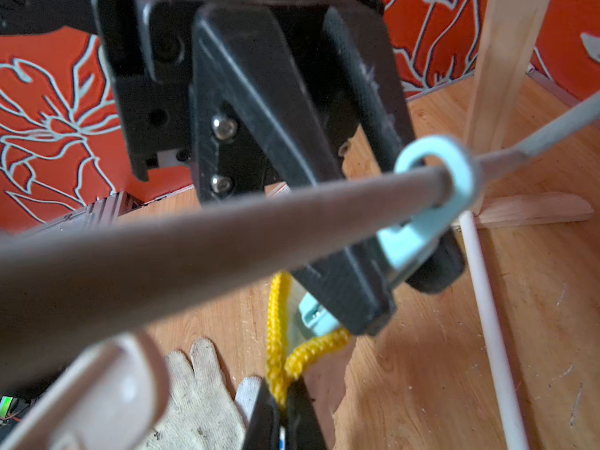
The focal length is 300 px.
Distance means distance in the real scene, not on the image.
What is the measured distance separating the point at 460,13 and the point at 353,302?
0.568 m

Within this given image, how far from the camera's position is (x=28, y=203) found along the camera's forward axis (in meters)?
0.563

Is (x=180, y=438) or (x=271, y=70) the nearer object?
(x=271, y=70)

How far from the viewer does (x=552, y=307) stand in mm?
290

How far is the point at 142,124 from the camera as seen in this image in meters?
0.096

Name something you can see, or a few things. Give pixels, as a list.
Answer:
- light blue clip (406, 240)

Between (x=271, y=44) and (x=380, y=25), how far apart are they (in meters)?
0.041

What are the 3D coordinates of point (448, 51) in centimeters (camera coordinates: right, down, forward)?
(24.7, -27.2, 51.3)

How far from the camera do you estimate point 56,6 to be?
11.5 centimetres

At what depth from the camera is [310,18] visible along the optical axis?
0.090 meters

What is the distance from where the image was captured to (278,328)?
9.1 centimetres

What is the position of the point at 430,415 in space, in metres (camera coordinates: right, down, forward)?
(0.112, 0.155, 0.271)

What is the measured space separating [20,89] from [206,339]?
17.54 inches

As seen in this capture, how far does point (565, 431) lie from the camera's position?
24.4cm

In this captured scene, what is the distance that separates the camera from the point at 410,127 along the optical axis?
0.270ft

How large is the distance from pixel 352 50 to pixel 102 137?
1.827 ft

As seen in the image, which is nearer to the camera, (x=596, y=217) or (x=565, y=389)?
(x=565, y=389)

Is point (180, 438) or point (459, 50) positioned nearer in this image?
point (180, 438)
